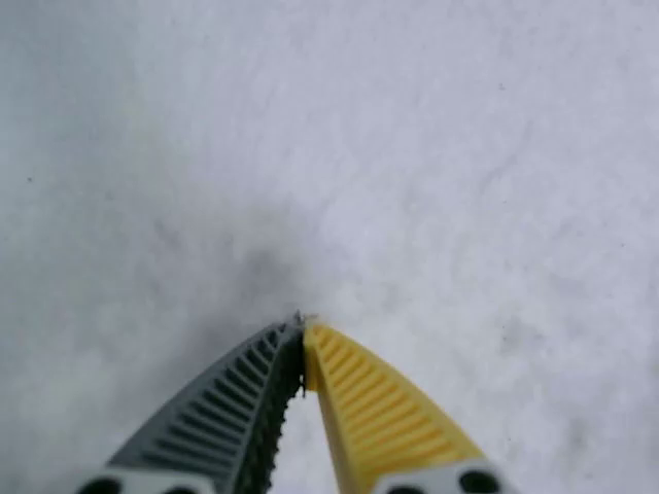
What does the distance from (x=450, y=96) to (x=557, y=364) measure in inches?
3.42

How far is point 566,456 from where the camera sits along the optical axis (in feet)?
0.455

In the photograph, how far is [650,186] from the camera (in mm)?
141

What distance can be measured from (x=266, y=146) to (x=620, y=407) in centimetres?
13.2

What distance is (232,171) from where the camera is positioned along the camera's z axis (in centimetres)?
14.1

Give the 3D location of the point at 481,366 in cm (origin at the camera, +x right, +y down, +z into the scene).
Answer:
(4.5, 3.5, 13.9)

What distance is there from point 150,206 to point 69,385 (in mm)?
59

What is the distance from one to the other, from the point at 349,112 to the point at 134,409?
0.110 metres

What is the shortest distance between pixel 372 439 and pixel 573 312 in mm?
84

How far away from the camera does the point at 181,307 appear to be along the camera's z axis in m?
0.140

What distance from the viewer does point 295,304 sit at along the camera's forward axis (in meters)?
0.140

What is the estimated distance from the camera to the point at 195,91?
0.142 metres

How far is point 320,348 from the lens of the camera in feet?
0.381

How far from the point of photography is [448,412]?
5.47 inches

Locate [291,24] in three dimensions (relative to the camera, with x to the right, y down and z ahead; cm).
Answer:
(-1.1, -6.9, 14.3)

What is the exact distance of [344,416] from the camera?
9.5 centimetres

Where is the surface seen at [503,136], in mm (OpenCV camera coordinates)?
(53, -34, 141)

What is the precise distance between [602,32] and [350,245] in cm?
10.1
